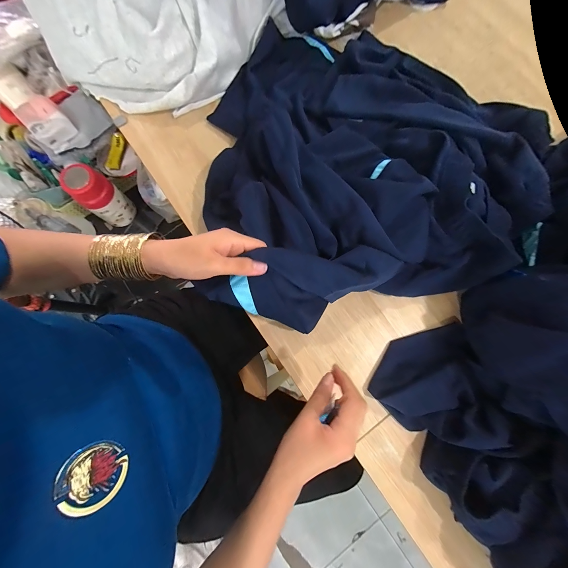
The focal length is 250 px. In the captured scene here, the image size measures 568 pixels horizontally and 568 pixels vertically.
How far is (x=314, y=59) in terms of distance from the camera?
47.5 cm

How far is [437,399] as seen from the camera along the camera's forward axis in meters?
0.354

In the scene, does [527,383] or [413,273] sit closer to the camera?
[527,383]

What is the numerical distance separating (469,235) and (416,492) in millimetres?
378

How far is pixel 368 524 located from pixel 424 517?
3.155ft

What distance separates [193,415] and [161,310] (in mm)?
229

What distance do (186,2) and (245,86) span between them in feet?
0.444

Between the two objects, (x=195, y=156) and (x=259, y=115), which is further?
(x=195, y=156)

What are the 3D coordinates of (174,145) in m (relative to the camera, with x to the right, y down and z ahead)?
(-0.203, -0.257, 0.457)

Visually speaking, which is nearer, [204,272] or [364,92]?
[204,272]

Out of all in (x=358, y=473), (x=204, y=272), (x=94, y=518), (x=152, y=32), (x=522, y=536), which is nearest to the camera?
(x=94, y=518)

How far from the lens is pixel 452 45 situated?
50.5 centimetres

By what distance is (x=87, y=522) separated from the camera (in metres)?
0.146

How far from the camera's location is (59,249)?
0.861 feet

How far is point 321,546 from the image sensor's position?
1002 millimetres

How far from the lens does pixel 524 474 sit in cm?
30.0

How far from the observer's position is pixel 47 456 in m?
0.147

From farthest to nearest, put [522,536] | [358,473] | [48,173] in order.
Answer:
[48,173], [358,473], [522,536]

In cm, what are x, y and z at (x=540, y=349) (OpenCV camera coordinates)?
(29.8, 7.7, 28.6)

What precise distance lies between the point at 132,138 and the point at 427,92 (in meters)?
0.534

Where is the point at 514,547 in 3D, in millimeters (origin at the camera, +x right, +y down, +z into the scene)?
(276, 314, 294)

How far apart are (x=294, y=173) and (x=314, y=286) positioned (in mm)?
180

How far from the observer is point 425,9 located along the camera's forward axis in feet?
1.722
